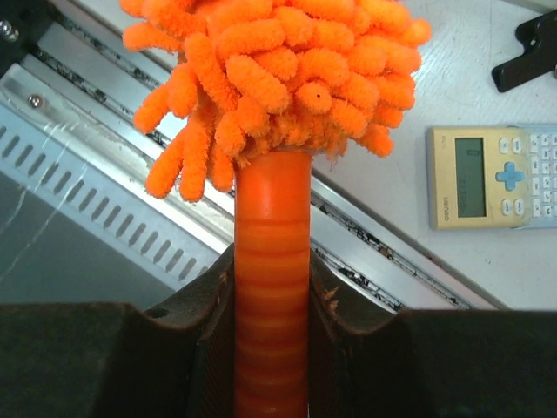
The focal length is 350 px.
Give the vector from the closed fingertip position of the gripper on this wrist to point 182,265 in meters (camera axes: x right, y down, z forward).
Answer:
(-0.068, 0.021, 0.102)

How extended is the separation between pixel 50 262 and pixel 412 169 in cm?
27.8

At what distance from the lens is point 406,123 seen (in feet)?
0.881

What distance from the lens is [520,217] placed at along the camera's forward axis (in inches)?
10.10

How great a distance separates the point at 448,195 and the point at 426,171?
2.5 centimetres

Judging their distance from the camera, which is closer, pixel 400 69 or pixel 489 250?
pixel 400 69

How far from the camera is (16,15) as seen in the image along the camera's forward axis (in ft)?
0.779

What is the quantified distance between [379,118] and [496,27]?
249mm

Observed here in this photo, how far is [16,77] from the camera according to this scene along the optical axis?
0.245 metres

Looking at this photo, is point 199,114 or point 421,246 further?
point 421,246

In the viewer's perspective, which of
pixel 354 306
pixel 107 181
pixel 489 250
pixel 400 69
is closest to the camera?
pixel 354 306

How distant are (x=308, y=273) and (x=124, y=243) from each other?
183 millimetres

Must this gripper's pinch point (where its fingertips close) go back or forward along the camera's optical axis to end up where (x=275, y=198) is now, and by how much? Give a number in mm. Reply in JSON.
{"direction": "back", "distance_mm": 41}

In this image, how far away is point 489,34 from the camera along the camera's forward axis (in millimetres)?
276

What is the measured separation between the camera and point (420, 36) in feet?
0.346

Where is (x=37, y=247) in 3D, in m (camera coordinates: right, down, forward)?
(-0.172, 0.025, 0.245)

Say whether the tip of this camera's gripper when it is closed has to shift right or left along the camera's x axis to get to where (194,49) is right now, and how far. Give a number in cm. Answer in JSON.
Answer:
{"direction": "left", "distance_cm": 2.1}

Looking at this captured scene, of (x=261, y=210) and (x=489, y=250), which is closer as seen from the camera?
(x=261, y=210)

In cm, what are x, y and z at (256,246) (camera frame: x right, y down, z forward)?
(-0.7, 1.1, 11.0)

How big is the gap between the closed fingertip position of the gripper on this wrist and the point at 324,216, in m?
0.119

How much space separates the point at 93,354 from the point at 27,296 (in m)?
0.269

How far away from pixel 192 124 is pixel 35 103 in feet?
0.694

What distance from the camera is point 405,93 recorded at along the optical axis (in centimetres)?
10.6

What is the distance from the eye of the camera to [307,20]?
93 millimetres

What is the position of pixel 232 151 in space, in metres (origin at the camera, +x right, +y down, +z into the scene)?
(-0.013, -0.018, 0.099)

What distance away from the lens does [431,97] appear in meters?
0.271

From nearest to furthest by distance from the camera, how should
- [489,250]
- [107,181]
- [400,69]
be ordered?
[400,69] < [107,181] < [489,250]
